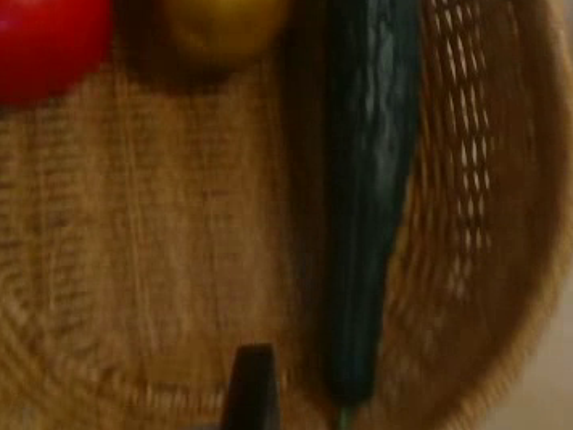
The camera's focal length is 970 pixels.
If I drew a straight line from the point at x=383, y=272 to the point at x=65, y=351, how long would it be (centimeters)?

12.0

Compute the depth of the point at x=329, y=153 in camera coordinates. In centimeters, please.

35.5

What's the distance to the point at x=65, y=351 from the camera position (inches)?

14.2

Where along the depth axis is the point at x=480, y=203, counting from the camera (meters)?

0.365

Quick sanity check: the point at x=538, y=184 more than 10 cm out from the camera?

Yes.

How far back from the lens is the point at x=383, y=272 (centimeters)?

35.0

